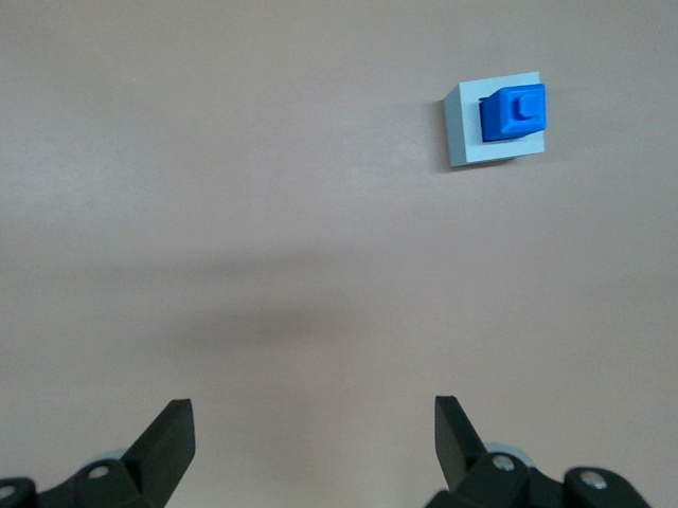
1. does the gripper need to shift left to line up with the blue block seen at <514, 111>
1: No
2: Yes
1
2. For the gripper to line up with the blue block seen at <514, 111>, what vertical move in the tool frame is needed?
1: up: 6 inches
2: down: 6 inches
1
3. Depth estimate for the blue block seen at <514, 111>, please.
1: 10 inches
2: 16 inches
2
